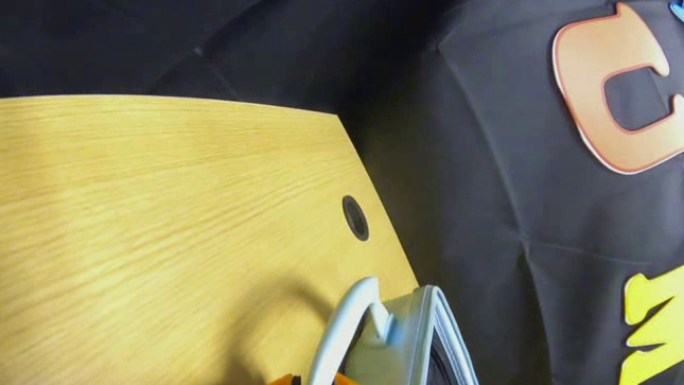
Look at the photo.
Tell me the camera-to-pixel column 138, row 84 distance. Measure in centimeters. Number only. 40.8
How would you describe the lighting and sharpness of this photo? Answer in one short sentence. The wooden surface is brightly lit while the backdrop is dark, and the picture is slightly soft.
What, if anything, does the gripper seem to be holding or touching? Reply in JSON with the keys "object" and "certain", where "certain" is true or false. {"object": "possibly the pale object with a curved handle at the bottom edge", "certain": false}
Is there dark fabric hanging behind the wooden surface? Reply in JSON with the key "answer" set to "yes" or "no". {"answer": "yes"}
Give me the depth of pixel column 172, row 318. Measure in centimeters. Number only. 10.4
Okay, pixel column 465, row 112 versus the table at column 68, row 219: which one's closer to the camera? table at column 68, row 219
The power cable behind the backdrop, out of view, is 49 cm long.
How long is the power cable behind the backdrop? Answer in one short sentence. The power cable is 49 cm long.
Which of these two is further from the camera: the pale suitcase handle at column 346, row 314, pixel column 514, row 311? pixel column 514, row 311
